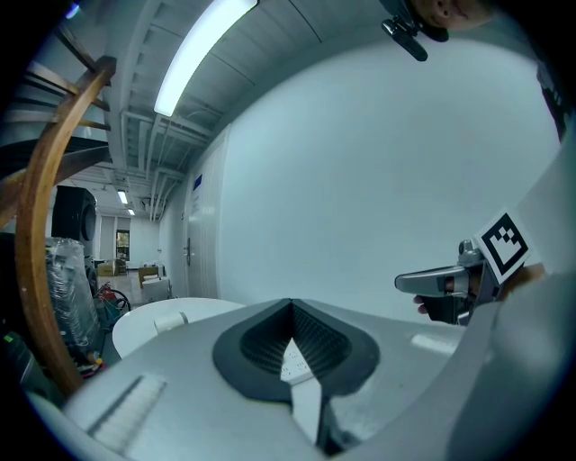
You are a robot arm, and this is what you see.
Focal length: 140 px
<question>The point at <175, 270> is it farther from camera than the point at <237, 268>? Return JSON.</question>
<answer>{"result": true}</answer>
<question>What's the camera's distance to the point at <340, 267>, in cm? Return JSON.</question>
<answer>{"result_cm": 41.3}</answer>
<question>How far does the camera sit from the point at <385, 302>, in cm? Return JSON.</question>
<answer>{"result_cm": 32.2}</answer>
